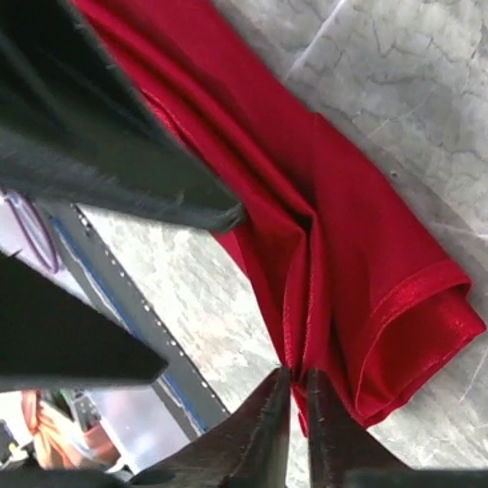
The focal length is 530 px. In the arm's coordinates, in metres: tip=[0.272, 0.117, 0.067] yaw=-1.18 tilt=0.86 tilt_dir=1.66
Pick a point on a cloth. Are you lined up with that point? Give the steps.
Cloth: at (360, 294)
Going straight down, the gripper lands at: (365, 340)
Gap right in the image: about -0.009 m
Gap up in the image: about 0.010 m
Image right, in the arm's axes = (cos(yaw), sin(yaw)) = (cos(-1.18), sin(-1.18)) = (0.381, -0.925)
Image up, in the arm's axes = (-sin(yaw), cos(yaw)) = (0.925, 0.381)
Move = gap right * image right + gap up * image up = -0.009 * (0.381, -0.925) + 0.010 * (0.925, 0.381) = (0.006, 0.012) m
Goal = tip + move = (0.272, 0.117) + (0.006, 0.012) = (0.278, 0.129) m
Distance to move = sqrt(0.006^2 + 0.012^2) = 0.013 m
Lined up (within 0.02 m)? 0.013 < 0.02, so yes
